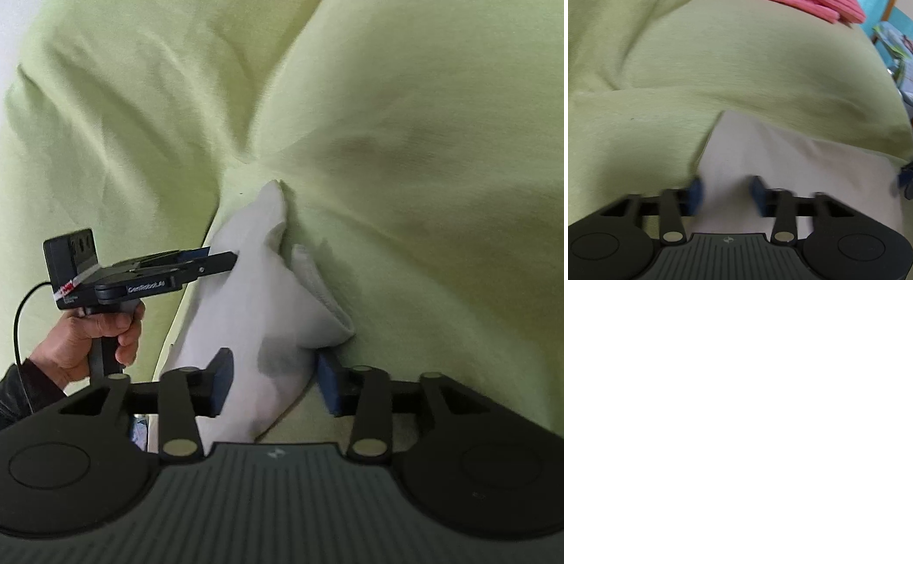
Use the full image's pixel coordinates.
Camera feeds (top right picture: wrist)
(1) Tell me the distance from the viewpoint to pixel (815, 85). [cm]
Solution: 24.3 cm
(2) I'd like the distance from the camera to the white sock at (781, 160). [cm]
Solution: 18.3 cm
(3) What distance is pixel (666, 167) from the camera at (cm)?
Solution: 16.0 cm
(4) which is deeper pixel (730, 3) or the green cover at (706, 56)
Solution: pixel (730, 3)
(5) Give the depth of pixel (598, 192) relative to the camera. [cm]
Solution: 13.6 cm
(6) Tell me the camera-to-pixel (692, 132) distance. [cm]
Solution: 18.3 cm
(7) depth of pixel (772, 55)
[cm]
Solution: 25.8 cm
